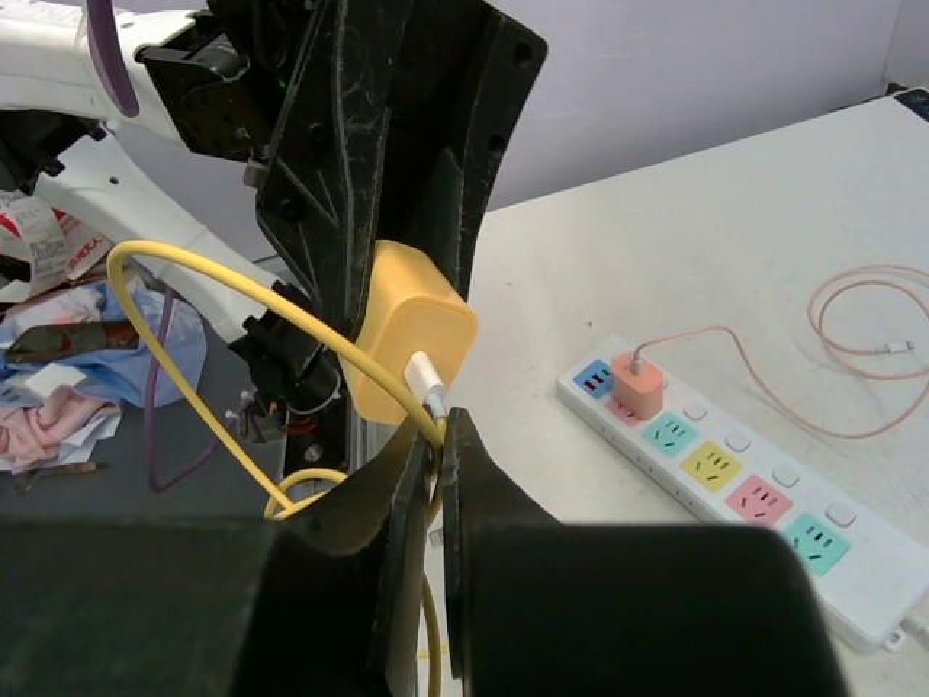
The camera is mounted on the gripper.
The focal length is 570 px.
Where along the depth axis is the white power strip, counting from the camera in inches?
around 17.2 inches
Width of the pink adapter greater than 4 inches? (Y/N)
N
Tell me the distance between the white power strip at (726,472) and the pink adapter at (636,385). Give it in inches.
around 3.7 inches
